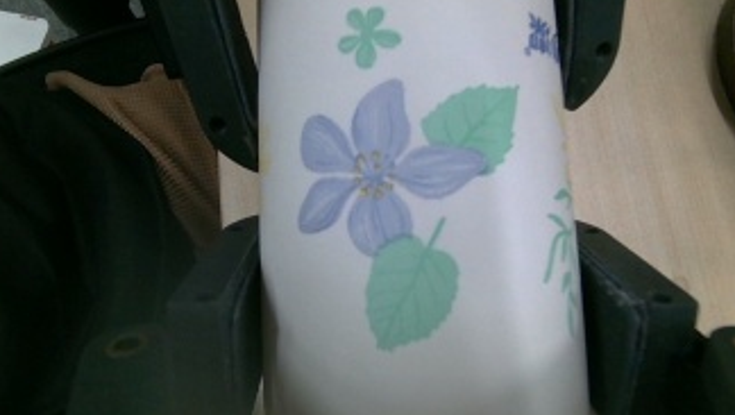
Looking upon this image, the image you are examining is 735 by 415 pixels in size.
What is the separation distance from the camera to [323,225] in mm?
61

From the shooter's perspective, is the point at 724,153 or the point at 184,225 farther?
the point at 184,225

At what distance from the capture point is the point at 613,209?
163 millimetres

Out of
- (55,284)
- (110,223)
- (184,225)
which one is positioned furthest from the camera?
(184,225)

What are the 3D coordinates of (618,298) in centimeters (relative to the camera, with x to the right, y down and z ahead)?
(3.2, 1.2, 6.4)

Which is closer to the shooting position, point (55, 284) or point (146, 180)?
point (55, 284)

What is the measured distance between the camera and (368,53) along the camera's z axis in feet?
0.20

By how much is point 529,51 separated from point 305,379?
51 millimetres

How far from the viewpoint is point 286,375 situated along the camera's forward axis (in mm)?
62

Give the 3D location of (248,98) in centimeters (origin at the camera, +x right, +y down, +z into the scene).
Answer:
(-2.1, -1.9, 8.6)

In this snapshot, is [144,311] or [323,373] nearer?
[323,373]

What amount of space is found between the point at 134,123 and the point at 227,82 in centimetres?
22.4

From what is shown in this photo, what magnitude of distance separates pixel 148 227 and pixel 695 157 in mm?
237

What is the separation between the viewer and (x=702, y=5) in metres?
0.18

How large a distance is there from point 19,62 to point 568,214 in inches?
17.96

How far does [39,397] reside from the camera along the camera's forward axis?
20.7 cm

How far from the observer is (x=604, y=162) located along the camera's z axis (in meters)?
0.17

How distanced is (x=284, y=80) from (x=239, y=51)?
0.88 inches

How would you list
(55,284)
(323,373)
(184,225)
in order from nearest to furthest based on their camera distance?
(323,373), (55,284), (184,225)

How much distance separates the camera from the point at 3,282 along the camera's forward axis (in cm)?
20.8

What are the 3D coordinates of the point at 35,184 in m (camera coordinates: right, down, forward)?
(-0.161, -0.011, 0.236)

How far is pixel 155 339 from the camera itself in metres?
0.06

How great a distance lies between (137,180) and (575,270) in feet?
0.80
